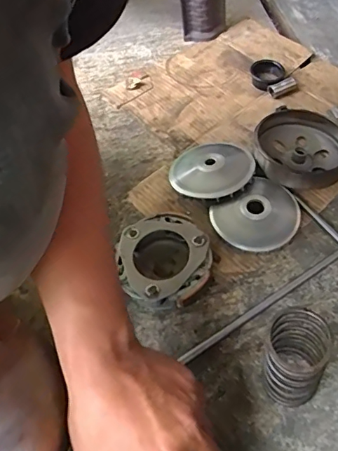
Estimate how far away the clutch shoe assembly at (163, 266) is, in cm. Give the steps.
Endpoints: (115, 260), (213, 260)
Actual span ≈ 11.3 cm
Span in the image = 213 - 115 = 98 px
Focal length ≈ 460 px
Distance = focal length * actual span / span in the image = 460 * 11.3 / 98 = 53.0 cm
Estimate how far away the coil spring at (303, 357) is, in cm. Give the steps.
Endpoints: (298, 307), (298, 406)
Actual span ≈ 9.3 cm
Span in the image = 406 - 307 = 99 px
Distance = focal length * actual span / span in the image = 460 * 9.3 / 99 = 43.2 cm
